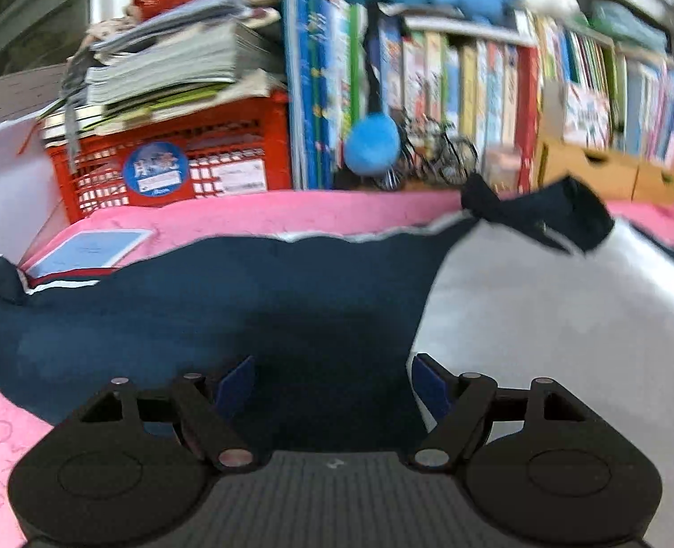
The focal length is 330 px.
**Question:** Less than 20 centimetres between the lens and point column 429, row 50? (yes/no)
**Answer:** no

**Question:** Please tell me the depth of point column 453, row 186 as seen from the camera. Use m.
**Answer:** About 0.441 metres.

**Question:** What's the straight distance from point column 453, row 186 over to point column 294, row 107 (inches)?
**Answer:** Somewhere around 9.5 inches.

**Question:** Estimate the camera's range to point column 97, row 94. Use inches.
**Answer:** Point column 97, row 94 sits about 10.8 inches away.

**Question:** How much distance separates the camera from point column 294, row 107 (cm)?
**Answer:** It's about 36.2 centimetres away.

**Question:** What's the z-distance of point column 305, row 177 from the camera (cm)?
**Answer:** Somewhere near 41.2 centimetres.

